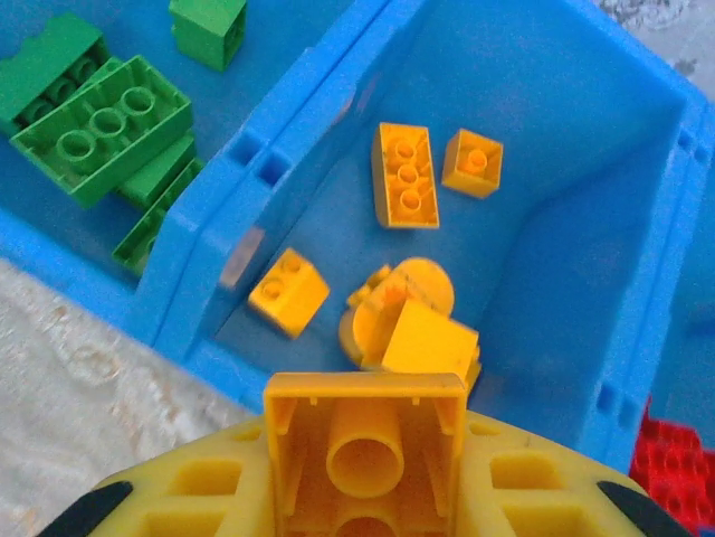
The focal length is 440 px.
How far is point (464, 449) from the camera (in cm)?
7.2
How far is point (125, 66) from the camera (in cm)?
18.8
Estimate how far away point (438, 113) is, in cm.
29.3
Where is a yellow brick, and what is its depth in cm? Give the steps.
Location: (292, 293)
Endpoints: (270, 319), (312, 265)
Apparent span = √((312 - 270)² + (319 - 265)²) = 68 px
True span ≈ 3.4 cm
Distance = focal length · true span / apparent span = 440 · 3.4 / 68 = 22.0 cm
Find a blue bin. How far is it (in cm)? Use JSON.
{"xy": [562, 263], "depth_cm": 22.8}
